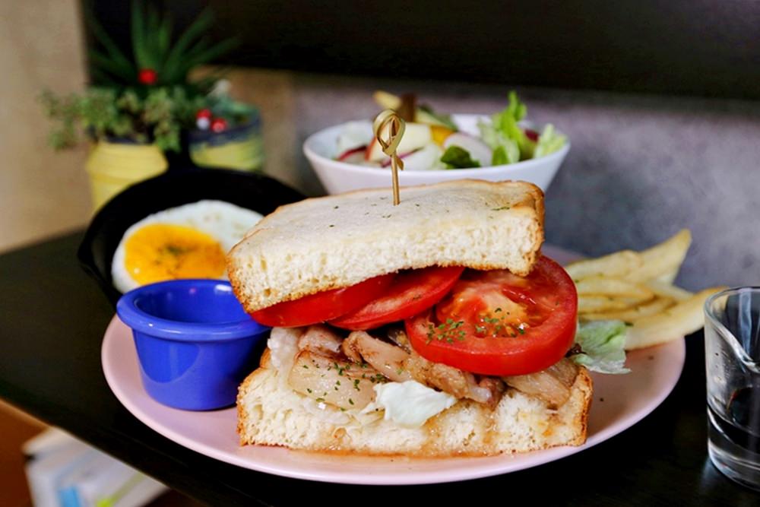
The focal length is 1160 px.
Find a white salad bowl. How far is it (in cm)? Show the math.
Pixel: (383, 176)
Edge pixels: (310, 163), (558, 167)
Apparent size = sqrt((558 - 310)**2 + (167 - 163)**2) = 248 px
Physical size ~ 12.2 cm
Distance from the camera = focal length * physical size / apparent size = 1160 * 12.2 / 248 = 57.1 cm
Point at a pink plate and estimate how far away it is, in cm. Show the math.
Pixel: (388, 472)
Edge pixels: (137, 417), (671, 390)
Apparent size = sqrt((671 - 137)**2 + (417 - 390)**2) = 535 px
Physical size ~ 20.5 cm
Distance from the camera = focal length * physical size / apparent size = 1160 * 20.5 / 535 = 44.4 cm
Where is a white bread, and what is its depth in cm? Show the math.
Pixel: (386, 437)
Edge pixels: (240, 416), (584, 428)
Apparent size = sqrt((584 - 240)**2 + (428 - 416)**2) = 344 px
Physical size ~ 12.9 cm
Distance from the camera = focal length * physical size / apparent size = 1160 * 12.9 / 344 = 43.5 cm
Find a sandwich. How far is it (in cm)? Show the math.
Pixel: (410, 326)
Edge pixels: (245, 308), (571, 338)
Apparent size = sqrt((571 - 245)**2 + (338 - 308)**2) = 327 px
Physical size ~ 12.4 cm
Distance from the camera = focal length * physical size / apparent size = 1160 * 12.4 / 327 = 44.0 cm
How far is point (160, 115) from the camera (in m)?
0.684
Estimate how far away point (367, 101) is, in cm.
75.5
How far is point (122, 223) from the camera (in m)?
0.616
